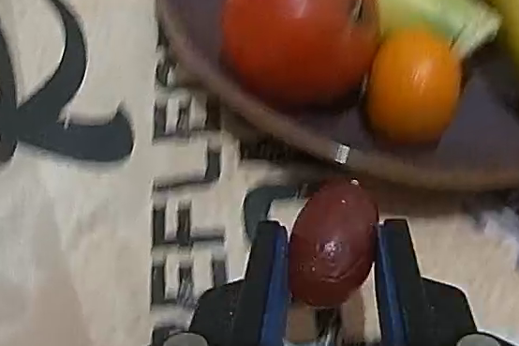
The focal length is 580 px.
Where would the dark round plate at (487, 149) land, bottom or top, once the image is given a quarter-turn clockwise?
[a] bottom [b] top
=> a
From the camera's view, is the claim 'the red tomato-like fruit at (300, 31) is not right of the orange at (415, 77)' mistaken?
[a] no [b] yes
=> a
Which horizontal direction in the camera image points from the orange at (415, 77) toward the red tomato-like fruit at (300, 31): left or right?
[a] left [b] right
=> a
